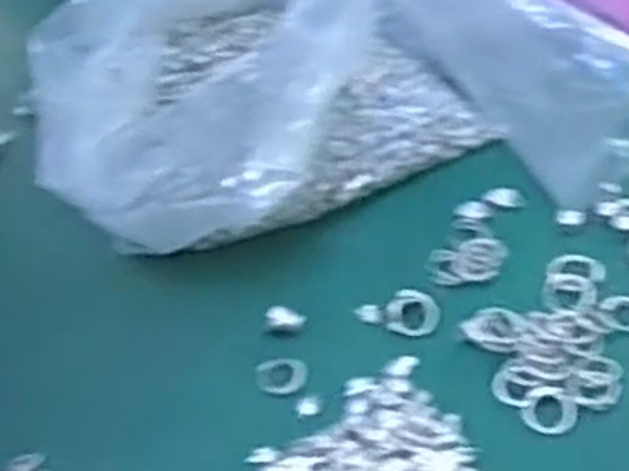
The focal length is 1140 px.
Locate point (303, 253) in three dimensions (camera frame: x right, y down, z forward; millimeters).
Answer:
(-6, 10, 641)

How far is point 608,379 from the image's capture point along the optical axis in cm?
53.6

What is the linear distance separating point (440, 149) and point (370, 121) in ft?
0.17

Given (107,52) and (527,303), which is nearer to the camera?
(527,303)

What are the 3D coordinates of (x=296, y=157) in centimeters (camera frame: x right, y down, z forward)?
(-0.9, -4.1, 59.5)

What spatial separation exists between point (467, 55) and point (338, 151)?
0.345 feet

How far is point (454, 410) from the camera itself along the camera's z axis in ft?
1.75

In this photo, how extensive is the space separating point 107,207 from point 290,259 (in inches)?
4.34

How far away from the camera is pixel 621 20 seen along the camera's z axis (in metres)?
0.70

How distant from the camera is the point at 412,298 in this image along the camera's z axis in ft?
1.89

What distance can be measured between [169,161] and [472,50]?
188 mm

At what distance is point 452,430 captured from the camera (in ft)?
1.73

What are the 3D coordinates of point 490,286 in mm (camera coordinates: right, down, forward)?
(92, 27, 587)

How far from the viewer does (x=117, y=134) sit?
1.947ft

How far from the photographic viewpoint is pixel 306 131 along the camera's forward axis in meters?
0.60

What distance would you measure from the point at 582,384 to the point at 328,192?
0.18 metres

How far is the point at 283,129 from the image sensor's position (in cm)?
58.4

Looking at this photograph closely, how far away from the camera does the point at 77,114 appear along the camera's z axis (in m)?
0.60

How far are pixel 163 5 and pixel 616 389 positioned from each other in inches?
13.67
